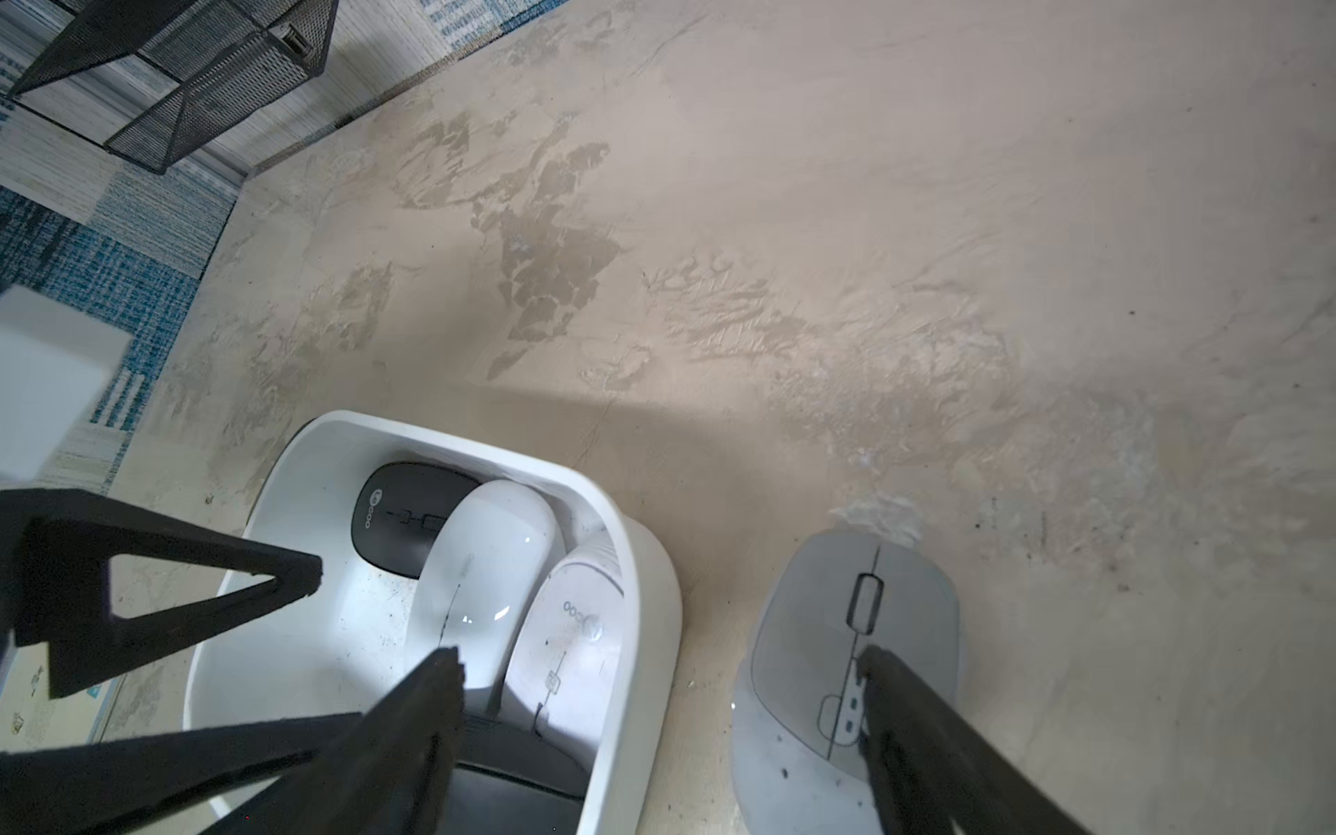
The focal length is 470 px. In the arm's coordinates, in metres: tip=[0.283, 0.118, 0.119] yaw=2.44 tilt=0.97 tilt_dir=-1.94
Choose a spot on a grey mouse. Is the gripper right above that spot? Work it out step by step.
Grey mouse: pixel (856, 593)
Going straight down, the gripper lands at: (755, 669)
Offset right in the picture ≈ 0.034 m
Offset up in the picture ≈ 0.021 m
Picture right, in the arm's axes = (cos(yaw), sin(yaw)) = (cos(2.44), sin(2.44)) = (-0.764, 0.645)
Picture up, in the arm's axes = (-sin(yaw), cos(yaw)) = (-0.645, -0.764)
Move = offset right * picture right + offset up * picture up = 0.034 * (-0.764, 0.645) + 0.021 * (-0.645, -0.764) = (-0.040, 0.006) m
Target = tip + move = (0.283, 0.118) + (-0.040, 0.006) = (0.243, 0.124) m
Distance to move = sqrt((-0.040)^2 + 0.006^2) = 0.040 m
Lined up (within 0.02 m)? 0.040 >= 0.02, so no
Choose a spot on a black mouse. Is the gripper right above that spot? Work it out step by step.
Black mouse: pixel (410, 497)
Going straight down, the gripper lands at: (755, 669)
Offset right in the picture ≈ -0.193 m
Offset up in the picture ≈ 0.077 m
Picture right, in the arm's axes = (cos(yaw), sin(yaw)) = (cos(2.44), sin(2.44)) = (-0.764, 0.645)
Picture up, in the arm's axes = (-sin(yaw), cos(yaw)) = (-0.645, -0.764)
Move = offset right * picture right + offset up * picture up = -0.193 * (-0.764, 0.645) + 0.077 * (-0.645, -0.764) = (0.098, -0.183) m
Target = tip + move = (0.283, 0.118) + (0.098, -0.183) = (0.381, -0.065) m
Distance to move = sqrt(0.098^2 + (-0.183)^2) = 0.208 m
Lined up (within 0.02 m)? 0.208 >= 0.02, so no
